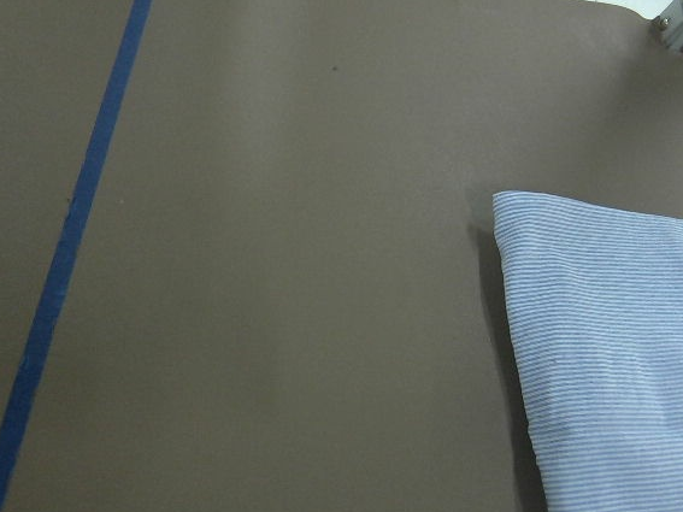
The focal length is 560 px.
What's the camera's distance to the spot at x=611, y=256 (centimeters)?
It's roughly 34.0 cm from the lens.
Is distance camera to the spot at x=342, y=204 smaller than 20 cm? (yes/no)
No.
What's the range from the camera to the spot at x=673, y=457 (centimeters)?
Depth: 29.4 cm.
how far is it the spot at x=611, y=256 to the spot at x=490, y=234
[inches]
About 3.1 in.
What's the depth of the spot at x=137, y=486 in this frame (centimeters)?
Its depth is about 23.8 cm.
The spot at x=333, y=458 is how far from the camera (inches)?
I'd estimate 10.2 in.
